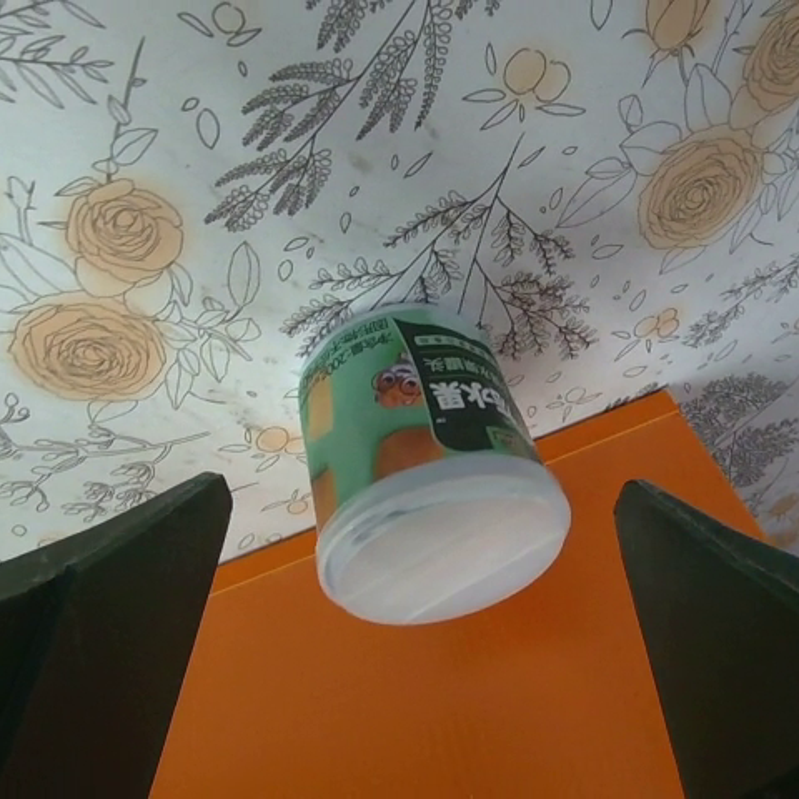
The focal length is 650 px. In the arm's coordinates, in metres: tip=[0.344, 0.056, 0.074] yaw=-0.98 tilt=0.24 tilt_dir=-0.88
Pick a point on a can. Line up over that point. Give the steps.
Can: pixel (443, 515)
Going straight down, the gripper lands at: (404, 456)
Offset right in the picture ≈ 0.007 m
Offset up in the picture ≈ -0.009 m
Picture right, in the arm's axes = (cos(yaw), sin(yaw)) = (cos(-0.98), sin(-0.98)) = (0.557, -0.830)
Picture up, in the arm's axes = (-sin(yaw), cos(yaw)) = (0.830, 0.557)
Move = offset right × picture right + offset up × picture up = 0.007 × (0.557, -0.830) + (-0.009) × (0.830, 0.557) = (-0.004, -0.011) m
Goal = tip + move = (0.344, 0.056) + (-0.004, -0.011) = (0.340, 0.045) m
Length of the move = √((-0.004)² + (-0.011)²) = 0.012 m
Lined up before the move (within 0.02 m)? 0.012 < 0.02, so yes
